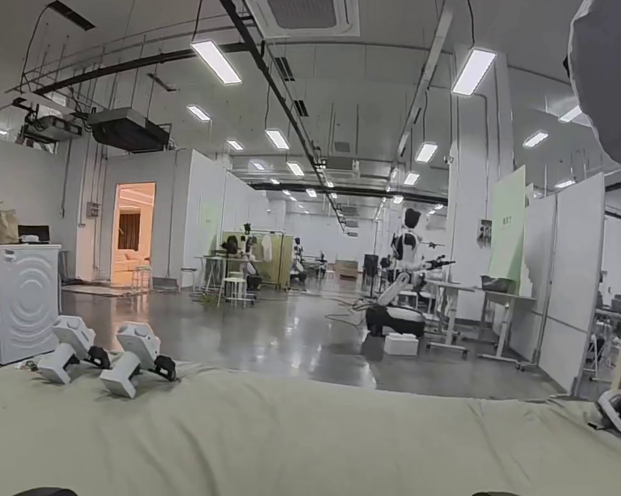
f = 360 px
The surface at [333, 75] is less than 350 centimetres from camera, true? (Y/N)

N

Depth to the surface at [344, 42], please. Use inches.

The surface at [344, 42] sits about 239.8 inches away.

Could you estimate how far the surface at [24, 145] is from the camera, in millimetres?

Around 5685 millimetres.

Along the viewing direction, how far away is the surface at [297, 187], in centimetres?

777.9 centimetres.

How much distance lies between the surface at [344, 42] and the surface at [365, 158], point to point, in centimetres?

279.0 centimetres

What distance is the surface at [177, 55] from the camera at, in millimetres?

The depth is 4484 millimetres.

